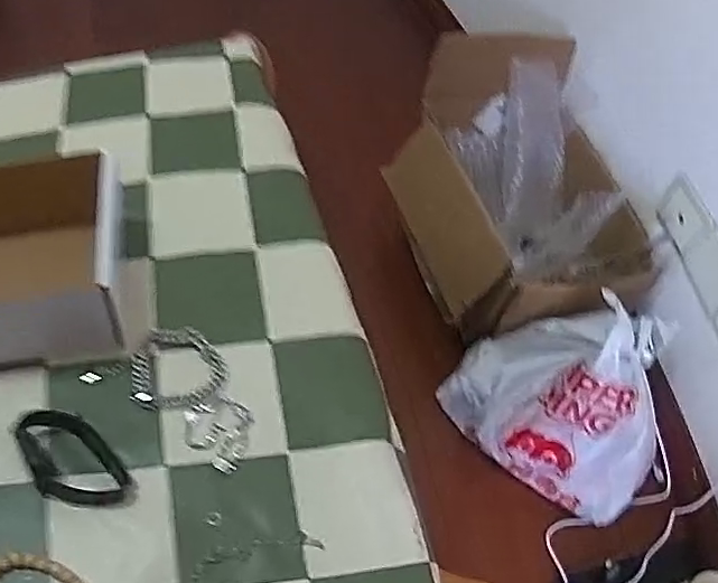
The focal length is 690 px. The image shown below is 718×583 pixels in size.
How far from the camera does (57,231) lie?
0.48 metres

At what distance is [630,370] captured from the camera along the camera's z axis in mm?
729

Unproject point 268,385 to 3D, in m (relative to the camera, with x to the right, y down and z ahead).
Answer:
(-0.057, 0.059, 0.431)

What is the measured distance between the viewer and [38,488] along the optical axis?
0.37 meters

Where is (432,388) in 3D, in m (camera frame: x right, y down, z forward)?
(0.103, 0.133, 0.951)

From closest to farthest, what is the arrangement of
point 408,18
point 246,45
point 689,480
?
point 246,45 → point 689,480 → point 408,18

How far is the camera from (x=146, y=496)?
377mm

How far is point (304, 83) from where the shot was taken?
4.278 ft

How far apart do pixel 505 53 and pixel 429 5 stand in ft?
1.95

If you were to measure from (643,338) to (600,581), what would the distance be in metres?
0.31

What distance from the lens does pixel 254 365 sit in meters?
0.44

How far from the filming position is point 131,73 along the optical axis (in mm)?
593

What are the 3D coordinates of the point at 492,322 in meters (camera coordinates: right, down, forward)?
(0.177, 0.038, 0.909)

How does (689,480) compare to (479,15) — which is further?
(479,15)

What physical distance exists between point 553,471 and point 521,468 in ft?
0.15

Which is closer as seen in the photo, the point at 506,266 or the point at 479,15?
the point at 506,266

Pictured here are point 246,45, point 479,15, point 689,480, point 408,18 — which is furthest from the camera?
point 408,18

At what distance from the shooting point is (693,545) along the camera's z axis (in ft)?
2.73

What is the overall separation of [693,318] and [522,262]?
0.845 feet

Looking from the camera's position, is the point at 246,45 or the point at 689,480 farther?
the point at 689,480

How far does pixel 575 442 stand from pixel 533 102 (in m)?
0.51

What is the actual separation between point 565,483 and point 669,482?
0.599 feet

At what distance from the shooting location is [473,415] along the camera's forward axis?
86.0 cm
